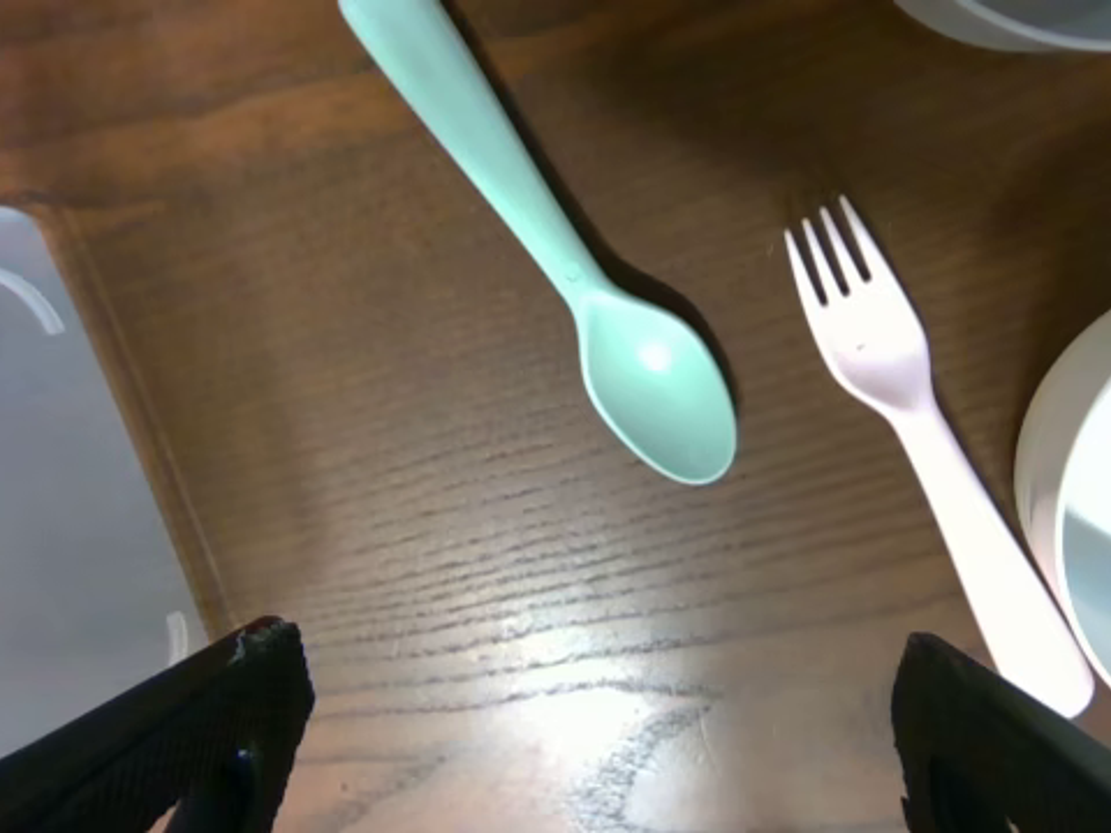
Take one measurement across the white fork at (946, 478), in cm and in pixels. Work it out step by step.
Physical span ≈ 16.1 cm
Edges: (805, 219), (1075, 713)
Span in pixels = √((1075 - 805)² + (713 - 219)²) = 563 px
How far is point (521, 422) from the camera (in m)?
0.21
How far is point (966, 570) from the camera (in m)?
0.21
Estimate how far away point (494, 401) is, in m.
0.21
